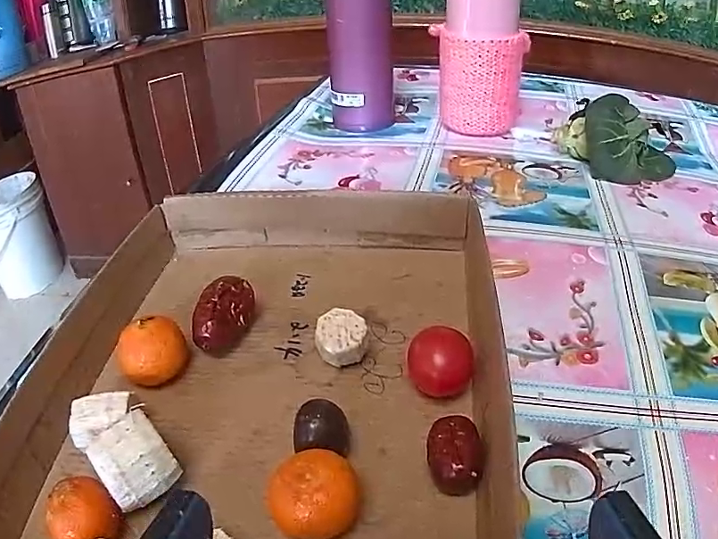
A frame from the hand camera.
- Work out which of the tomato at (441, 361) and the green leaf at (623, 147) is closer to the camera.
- the tomato
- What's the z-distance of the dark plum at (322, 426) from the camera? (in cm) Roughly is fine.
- 21 centimetres
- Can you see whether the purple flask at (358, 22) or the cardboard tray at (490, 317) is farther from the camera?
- the purple flask
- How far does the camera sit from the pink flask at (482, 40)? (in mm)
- 425 millimetres
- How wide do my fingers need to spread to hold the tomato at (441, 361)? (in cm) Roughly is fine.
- 3 centimetres
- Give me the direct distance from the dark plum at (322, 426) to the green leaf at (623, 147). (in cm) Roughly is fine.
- 37 centimetres
